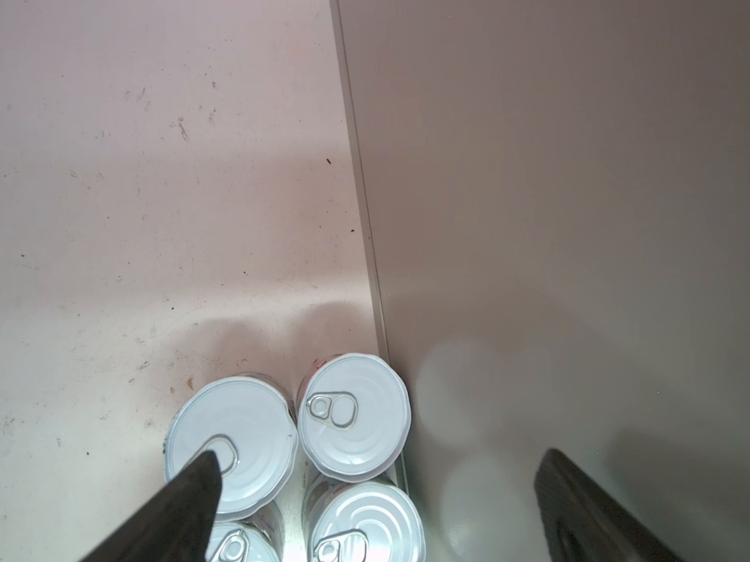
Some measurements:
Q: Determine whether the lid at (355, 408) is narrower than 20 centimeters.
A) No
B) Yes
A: B)
